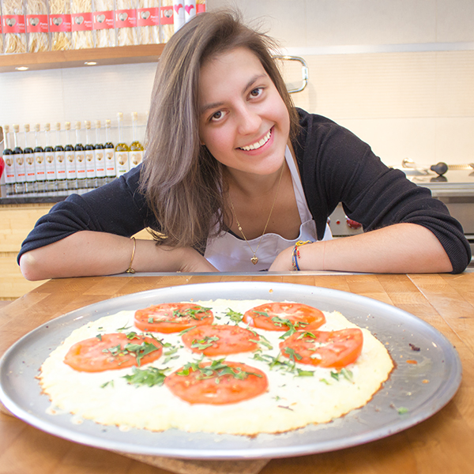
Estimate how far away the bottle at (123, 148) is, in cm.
269.9
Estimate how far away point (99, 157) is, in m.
2.70
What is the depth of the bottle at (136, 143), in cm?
280.2
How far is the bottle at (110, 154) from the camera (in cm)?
273.2
